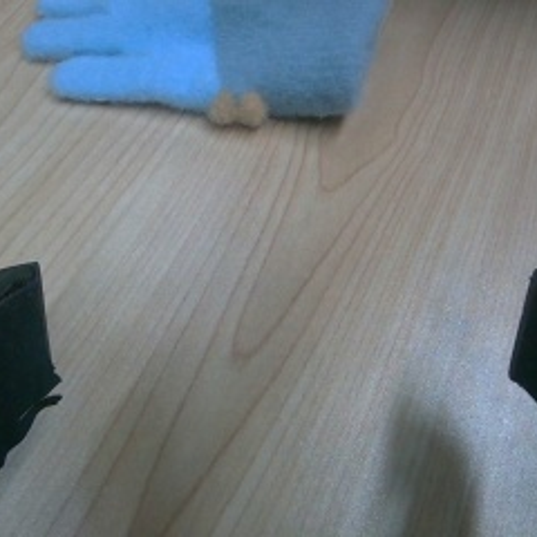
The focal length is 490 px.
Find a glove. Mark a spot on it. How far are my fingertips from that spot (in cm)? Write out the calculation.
Where the fingertips would meet: pixel (278, 296), depth ≈ 11.2 cm
Glove: pixel (240, 61), depth ≈ 15.1 cm
Forward = object depth - fingertip depth = 15.1 - 11.2 = 3.9 cm
Right of the fingertips ≈ -0.8 cm
Down from the fingertips ≈ -7.1 cm
Distance = √(forward² + right² + down²) = √(3.9² + (-0.8)² + (-7.1)²) = 8.1 cm
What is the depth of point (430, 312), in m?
0.122
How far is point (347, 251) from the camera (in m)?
0.132
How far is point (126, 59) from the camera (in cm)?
16.2
